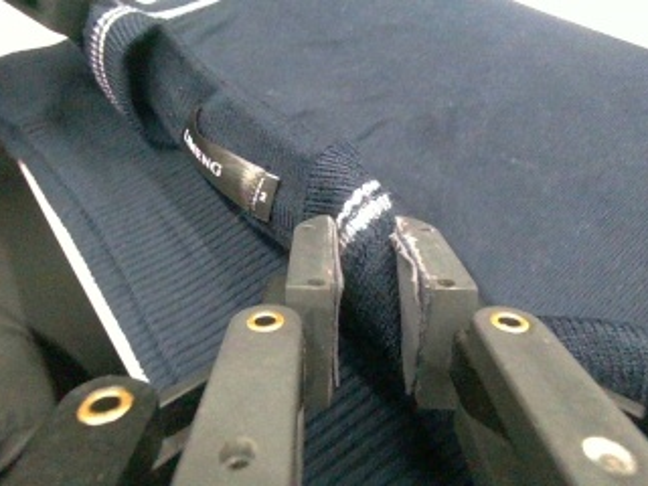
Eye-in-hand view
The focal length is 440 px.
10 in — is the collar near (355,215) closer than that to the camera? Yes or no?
Yes.
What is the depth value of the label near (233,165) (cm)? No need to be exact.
About 16 cm.
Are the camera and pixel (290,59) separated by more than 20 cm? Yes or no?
Yes.
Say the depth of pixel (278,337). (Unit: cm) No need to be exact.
About 7 cm.
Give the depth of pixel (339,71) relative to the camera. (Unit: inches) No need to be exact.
About 10 in.
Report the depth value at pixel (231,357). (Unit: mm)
About 63 mm.
